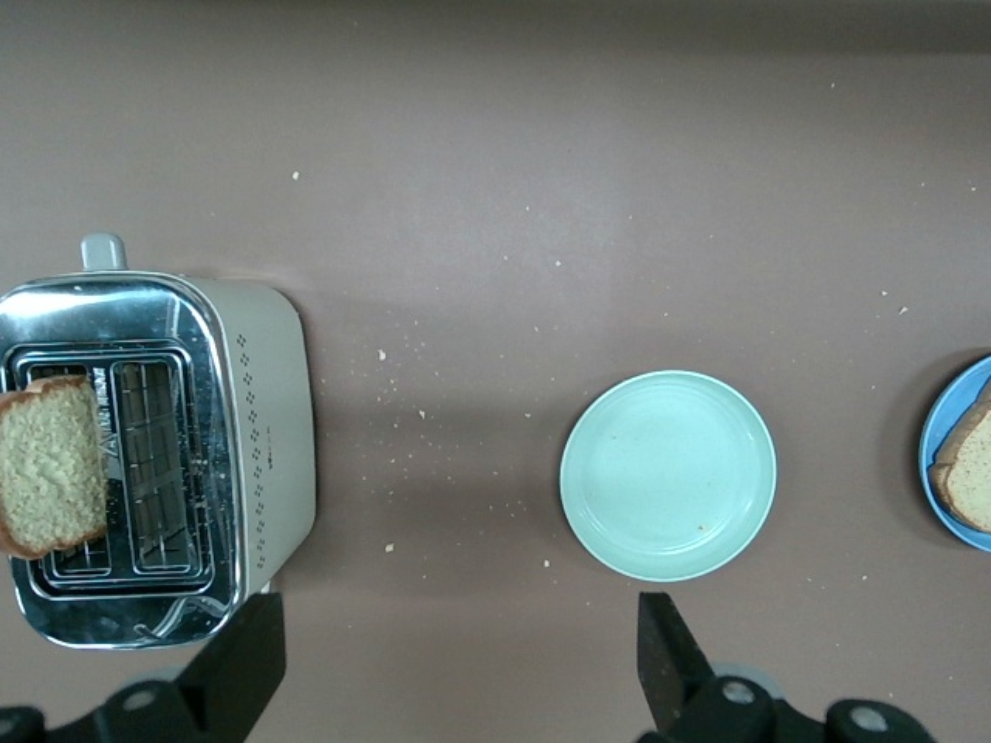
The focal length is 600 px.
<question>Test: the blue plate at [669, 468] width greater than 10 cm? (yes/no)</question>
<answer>Yes</answer>
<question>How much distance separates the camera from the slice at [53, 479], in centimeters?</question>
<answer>36.5</answer>
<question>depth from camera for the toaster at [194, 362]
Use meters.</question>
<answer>0.371</answer>
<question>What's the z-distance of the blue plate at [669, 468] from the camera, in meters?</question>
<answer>0.563</answer>
